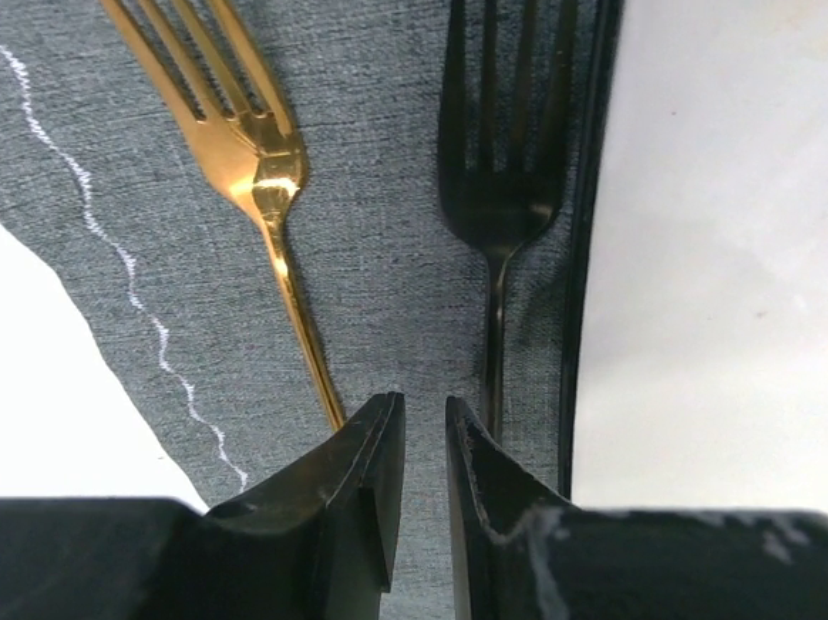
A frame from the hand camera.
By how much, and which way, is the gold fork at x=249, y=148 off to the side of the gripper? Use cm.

3.5 cm to the left

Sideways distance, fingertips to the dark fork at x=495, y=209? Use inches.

0.7 in to the right

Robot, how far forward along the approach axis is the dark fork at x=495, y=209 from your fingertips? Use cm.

1.9 cm

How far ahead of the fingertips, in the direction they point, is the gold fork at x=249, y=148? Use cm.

2.2 cm

